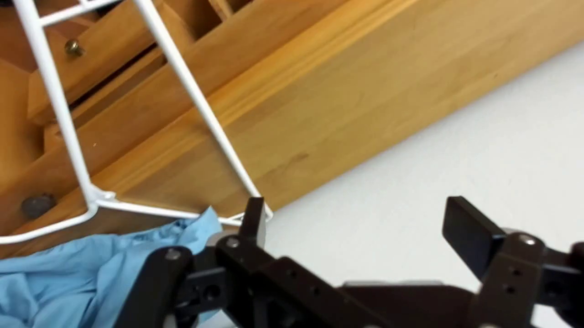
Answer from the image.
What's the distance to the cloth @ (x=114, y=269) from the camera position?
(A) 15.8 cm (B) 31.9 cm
B
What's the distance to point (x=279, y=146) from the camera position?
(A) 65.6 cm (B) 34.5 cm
B
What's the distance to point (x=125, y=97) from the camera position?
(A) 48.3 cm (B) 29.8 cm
B
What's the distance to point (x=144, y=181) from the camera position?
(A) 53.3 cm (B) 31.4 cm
B
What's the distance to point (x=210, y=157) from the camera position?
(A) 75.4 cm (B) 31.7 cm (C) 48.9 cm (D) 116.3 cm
B
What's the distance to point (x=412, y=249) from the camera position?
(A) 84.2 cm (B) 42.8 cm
B
